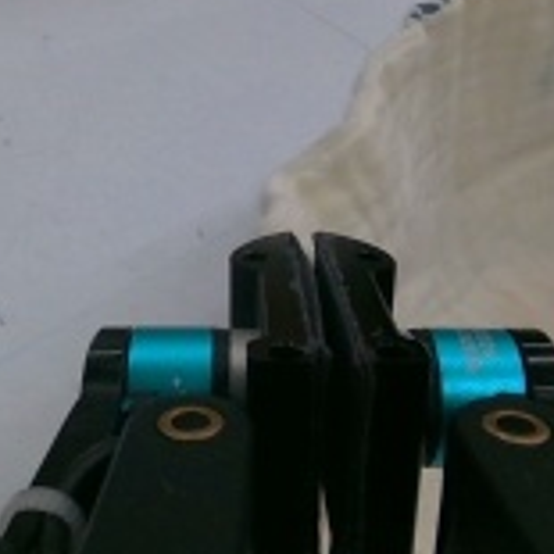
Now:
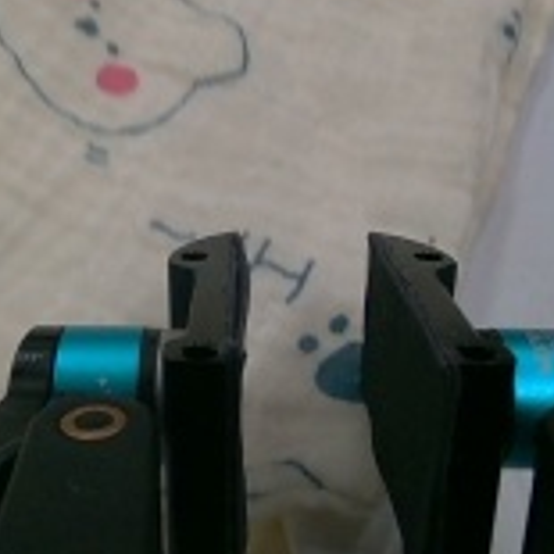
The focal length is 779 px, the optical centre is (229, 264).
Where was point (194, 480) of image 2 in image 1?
on the gripper
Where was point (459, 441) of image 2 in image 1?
on the gripper
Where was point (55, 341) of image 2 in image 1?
on the gripper
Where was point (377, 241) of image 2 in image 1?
on the gripper
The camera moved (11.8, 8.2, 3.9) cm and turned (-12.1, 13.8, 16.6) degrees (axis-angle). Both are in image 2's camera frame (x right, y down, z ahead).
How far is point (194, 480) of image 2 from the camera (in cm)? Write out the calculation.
Same point in image 1: it moves with the camera, so can't triangulate
Depth ≈ 7.7 cm
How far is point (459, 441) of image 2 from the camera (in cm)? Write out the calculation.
Same point in image 1: it moves with the camera, so can't triangulate
Depth ≈ 7.4 cm
